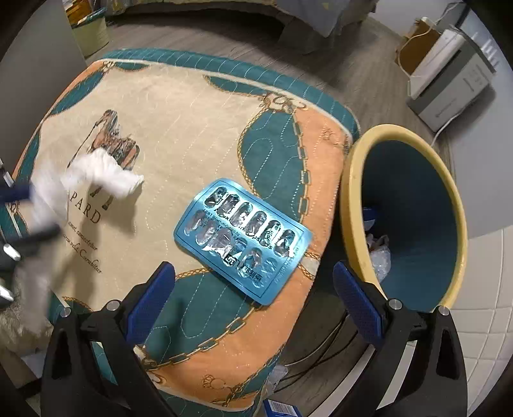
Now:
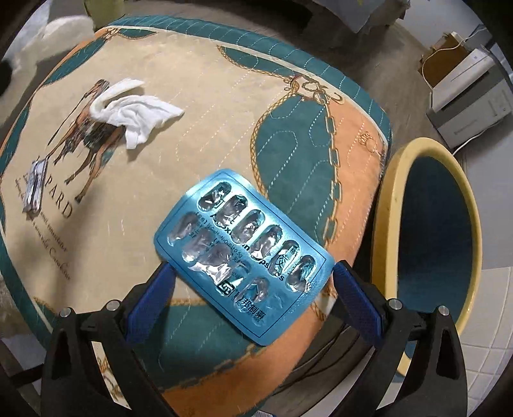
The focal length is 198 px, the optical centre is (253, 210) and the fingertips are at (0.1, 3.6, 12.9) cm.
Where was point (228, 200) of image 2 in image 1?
[225, 198]
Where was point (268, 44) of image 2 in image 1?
[243, 69]
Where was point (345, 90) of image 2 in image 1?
[309, 98]
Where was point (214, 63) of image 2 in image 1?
[203, 90]
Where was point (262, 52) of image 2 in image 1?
[239, 77]
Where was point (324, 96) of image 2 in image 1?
[291, 106]
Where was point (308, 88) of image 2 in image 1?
[278, 102]
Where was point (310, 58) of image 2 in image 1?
[278, 76]
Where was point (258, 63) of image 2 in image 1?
[237, 87]
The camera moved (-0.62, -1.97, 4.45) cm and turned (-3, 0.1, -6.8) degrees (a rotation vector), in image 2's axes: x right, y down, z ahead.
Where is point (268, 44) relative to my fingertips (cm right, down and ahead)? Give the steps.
Same point in image 1: (243, 69)
Lens distortion: too large to triangulate
Depth by eye: about 14.9 cm
Right of the camera: about 1.5 cm
Down from the camera: about -17.0 cm
Offset = (right, down, depth) - fingertips = (1.5, -17.0, 14.9) - (0.1, 3.6, 12.9) = (1.4, -20.6, 2.0) cm
Between the fingers? no
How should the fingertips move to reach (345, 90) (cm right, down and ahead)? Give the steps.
Same point in image 1: (309, 98)
Lens distortion: too large to triangulate
Depth by eye: about 14.7 cm
Right of the camera: about 8.7 cm
Down from the camera: about -11.3 cm
Offset = (right, down, depth) - fingertips = (8.7, -11.3, 14.7) - (0.1, 3.6, 12.9) = (8.6, -14.9, 1.8) cm
Between the fingers? no
